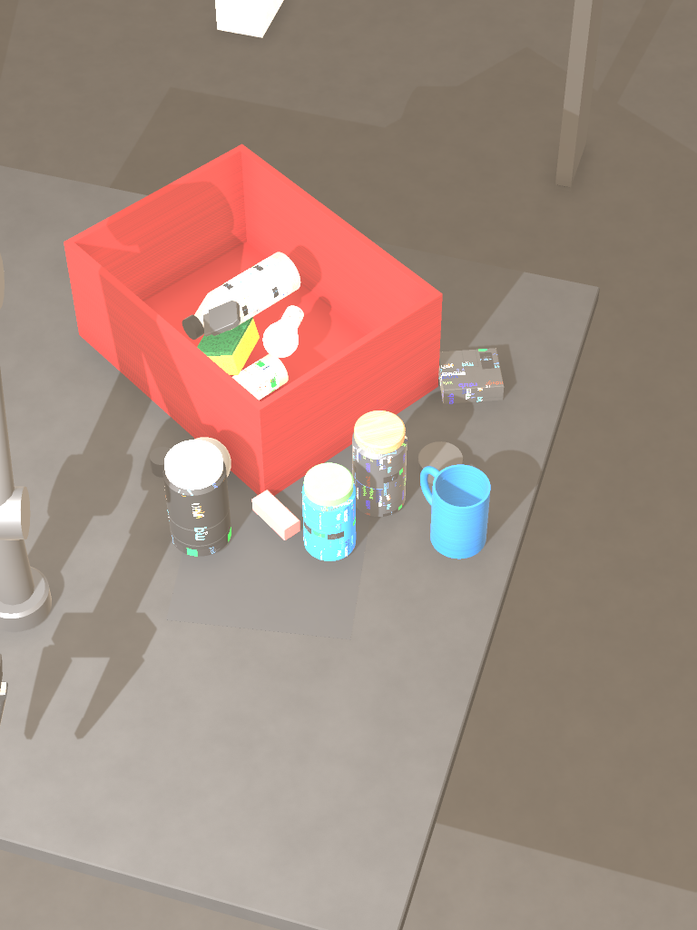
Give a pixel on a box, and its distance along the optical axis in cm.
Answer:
(470, 376), 234.4 cm

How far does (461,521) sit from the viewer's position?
212.4cm

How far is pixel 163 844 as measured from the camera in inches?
75.73

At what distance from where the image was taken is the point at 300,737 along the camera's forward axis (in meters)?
2.011

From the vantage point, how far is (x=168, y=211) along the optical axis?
7.872 feet

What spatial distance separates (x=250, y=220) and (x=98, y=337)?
0.292 meters

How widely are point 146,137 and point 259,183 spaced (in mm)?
1627

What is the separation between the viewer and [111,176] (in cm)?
390.4

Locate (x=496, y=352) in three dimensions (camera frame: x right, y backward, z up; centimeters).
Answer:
(19.9, -237.2, 15.0)

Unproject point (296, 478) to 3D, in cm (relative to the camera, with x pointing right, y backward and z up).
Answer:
(-6.6, -225.7, -1.7)

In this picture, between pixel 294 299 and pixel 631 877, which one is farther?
pixel 631 877

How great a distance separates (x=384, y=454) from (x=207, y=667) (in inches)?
13.01

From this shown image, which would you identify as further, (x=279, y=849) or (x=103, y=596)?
(x=103, y=596)

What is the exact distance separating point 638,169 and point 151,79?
1.148 meters

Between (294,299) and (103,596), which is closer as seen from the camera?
(103,596)

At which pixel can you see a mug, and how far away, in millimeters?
(457, 509), 2107 millimeters

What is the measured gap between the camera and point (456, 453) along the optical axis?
2.264 meters

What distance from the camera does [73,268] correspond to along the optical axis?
2.328 metres

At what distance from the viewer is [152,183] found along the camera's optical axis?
12.752ft
